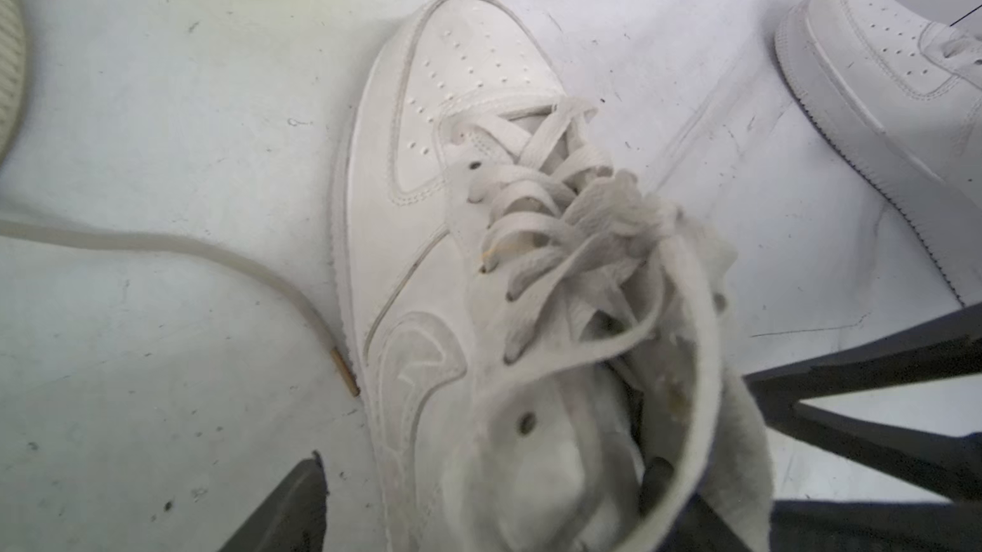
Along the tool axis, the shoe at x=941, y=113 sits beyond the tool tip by 20 cm.
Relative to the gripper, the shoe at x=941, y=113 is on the right.
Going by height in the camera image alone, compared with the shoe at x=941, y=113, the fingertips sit lower.
